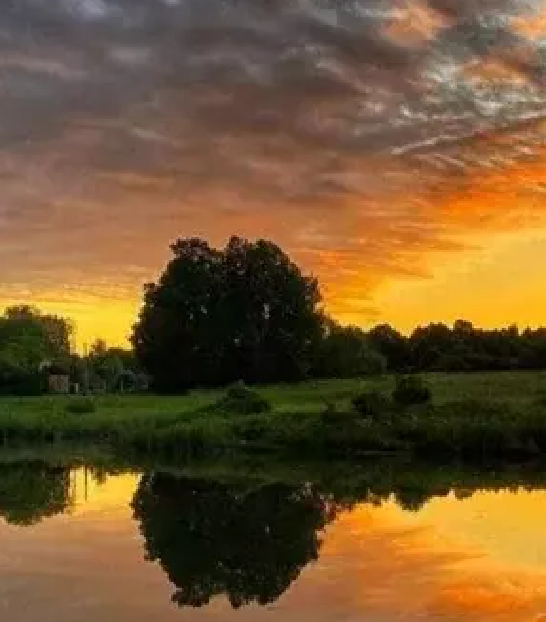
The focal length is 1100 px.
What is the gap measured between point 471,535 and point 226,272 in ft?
197

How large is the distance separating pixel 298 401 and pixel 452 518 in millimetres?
36725

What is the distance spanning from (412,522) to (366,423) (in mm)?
21824

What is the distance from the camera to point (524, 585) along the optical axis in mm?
15721

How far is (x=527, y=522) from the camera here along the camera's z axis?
23.5 m

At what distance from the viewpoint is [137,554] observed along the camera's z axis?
19.7m

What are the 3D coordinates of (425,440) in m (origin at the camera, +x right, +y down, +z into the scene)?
(6.11, 5.20, 43.59)

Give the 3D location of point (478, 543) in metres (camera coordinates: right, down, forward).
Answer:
(3.90, 4.40, 20.33)

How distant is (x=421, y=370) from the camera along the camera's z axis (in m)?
78.7

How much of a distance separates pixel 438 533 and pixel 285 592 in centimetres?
705

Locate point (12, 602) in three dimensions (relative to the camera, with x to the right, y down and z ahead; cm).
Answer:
(-360, 403, 1525)

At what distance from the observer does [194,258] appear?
81.5m

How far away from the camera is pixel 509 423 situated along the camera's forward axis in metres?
42.6

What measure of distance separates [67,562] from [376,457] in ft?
83.9

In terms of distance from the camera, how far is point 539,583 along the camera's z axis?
15882 mm

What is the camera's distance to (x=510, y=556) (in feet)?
60.9

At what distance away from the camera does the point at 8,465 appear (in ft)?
147

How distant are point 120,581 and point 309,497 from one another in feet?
42.1
